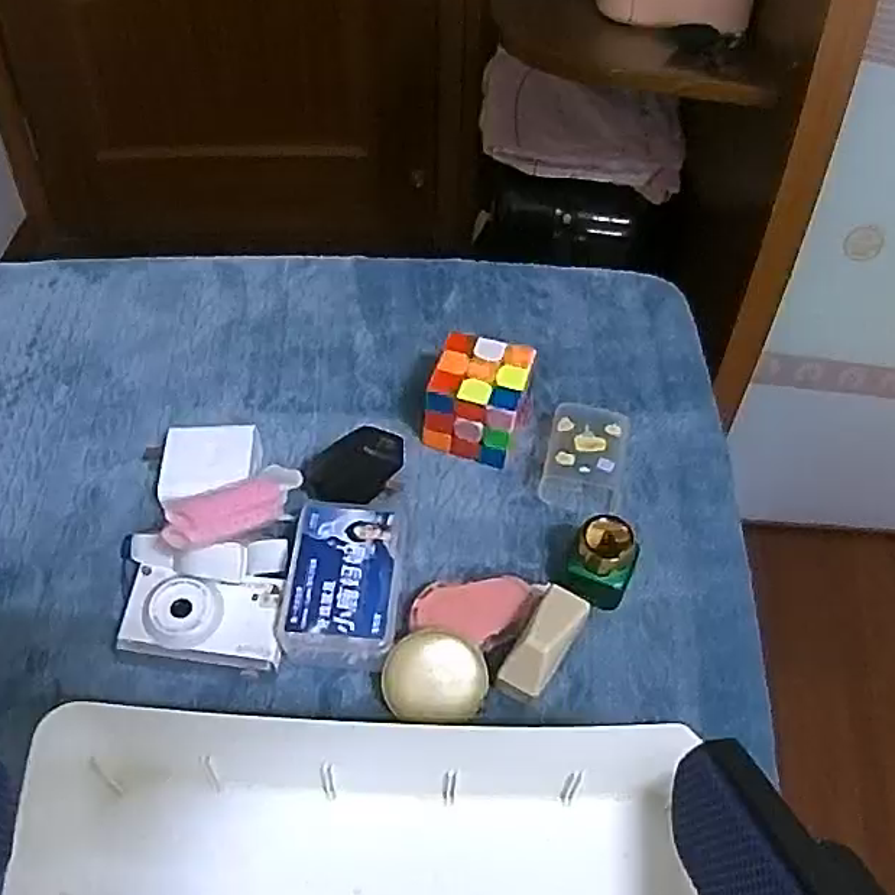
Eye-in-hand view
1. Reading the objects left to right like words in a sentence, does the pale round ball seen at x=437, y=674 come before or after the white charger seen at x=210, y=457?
after
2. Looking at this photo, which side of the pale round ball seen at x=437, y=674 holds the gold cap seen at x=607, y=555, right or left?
right
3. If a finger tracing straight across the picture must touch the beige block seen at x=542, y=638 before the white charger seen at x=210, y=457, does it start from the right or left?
right
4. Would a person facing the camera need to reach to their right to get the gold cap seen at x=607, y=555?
no
